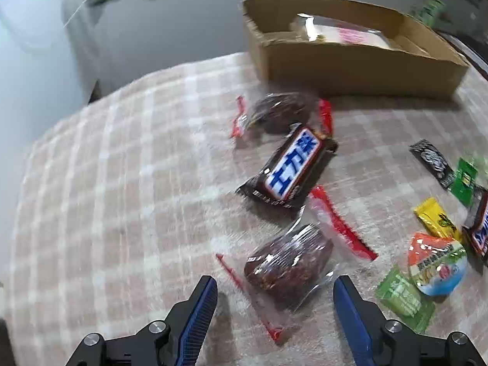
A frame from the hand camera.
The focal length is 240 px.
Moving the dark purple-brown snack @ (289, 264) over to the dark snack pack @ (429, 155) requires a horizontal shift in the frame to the right.
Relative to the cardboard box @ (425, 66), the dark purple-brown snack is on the left in the image.
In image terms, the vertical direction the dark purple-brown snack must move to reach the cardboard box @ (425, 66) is up.
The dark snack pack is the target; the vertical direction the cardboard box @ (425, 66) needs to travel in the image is down.
